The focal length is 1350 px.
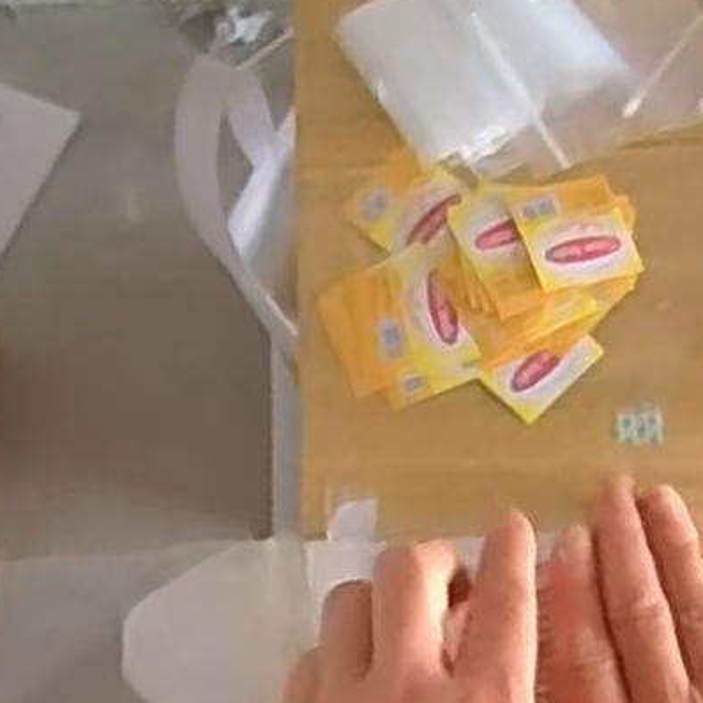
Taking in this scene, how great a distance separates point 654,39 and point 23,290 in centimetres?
74.3

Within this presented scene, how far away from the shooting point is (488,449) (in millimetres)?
466

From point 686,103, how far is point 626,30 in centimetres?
3.8

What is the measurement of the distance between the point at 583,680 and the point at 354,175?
0.211m

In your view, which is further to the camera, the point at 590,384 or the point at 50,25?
the point at 50,25

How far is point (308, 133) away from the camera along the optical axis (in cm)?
52.3

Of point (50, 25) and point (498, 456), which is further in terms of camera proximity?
point (50, 25)

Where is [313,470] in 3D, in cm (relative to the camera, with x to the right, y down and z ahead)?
(-1.3, 4.1, 46.5)

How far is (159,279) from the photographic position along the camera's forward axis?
3.693 ft

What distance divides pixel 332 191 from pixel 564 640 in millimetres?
191

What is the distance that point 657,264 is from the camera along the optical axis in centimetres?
49.1

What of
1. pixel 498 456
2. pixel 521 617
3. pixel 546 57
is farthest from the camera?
pixel 546 57

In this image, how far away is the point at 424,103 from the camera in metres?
0.503

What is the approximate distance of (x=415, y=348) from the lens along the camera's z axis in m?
0.481

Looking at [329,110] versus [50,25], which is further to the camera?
[50,25]

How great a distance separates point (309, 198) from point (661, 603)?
0.654 feet

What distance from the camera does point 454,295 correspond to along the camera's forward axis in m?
0.485

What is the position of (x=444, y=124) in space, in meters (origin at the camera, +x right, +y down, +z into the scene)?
(0.034, -0.082, 0.501)

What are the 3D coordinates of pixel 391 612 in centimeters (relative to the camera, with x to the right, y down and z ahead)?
(1.1, 7.4, 38.0)

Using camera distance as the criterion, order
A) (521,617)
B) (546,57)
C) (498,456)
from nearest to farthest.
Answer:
1. (521,617)
2. (498,456)
3. (546,57)

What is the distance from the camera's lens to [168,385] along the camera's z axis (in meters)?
1.056

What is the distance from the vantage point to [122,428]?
40.92 inches

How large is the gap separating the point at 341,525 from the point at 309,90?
0.174 m
